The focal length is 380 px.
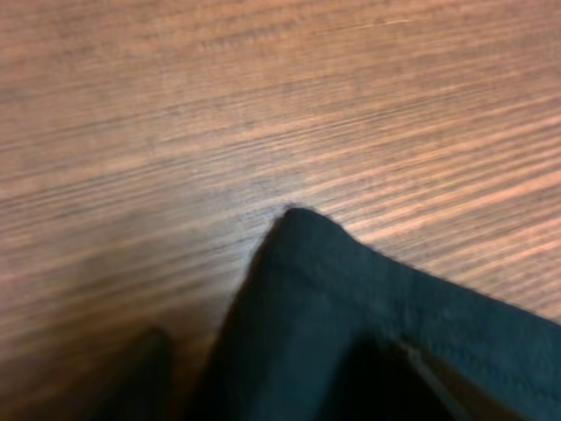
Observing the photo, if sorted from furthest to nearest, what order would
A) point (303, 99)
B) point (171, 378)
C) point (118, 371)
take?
1. point (303, 99)
2. point (171, 378)
3. point (118, 371)

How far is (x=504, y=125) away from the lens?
5.58 inches

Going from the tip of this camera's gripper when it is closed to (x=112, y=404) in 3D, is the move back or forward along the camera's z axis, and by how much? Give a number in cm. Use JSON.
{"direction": "back", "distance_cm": 3.1}

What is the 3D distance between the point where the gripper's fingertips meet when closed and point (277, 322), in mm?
11

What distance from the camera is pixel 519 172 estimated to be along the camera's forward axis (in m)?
0.14

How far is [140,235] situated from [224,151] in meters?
0.04

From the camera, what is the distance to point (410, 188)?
127 mm

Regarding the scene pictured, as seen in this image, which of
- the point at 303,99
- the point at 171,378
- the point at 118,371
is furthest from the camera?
the point at 303,99

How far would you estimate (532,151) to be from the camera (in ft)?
0.46

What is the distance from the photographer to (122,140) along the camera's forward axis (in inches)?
4.54

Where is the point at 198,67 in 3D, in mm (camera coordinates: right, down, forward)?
(-28, -48, 127)

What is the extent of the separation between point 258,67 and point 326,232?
0.06m

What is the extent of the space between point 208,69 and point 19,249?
0.258ft

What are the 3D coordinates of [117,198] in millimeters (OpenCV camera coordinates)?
(-47, -4, 110)

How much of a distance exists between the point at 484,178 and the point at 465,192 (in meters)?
0.01

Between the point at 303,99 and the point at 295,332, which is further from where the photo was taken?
the point at 303,99

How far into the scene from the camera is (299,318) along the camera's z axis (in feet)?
0.35

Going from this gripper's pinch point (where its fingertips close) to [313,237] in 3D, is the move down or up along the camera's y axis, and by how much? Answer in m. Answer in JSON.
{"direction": "up", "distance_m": 0.026}

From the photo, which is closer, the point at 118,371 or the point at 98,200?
the point at 118,371

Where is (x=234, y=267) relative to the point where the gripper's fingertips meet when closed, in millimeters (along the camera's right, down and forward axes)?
(-13, -18, 15)

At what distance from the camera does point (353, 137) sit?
129 millimetres

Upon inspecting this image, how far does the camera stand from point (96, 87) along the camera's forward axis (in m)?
0.12

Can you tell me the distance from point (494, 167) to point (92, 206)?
13.4 centimetres

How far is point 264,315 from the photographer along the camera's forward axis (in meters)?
0.11

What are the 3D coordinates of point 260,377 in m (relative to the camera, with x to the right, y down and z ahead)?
(-0.005, 0.044, 0.100)

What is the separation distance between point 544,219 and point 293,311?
0.10 metres

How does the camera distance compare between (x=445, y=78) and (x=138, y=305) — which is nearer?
(x=138, y=305)
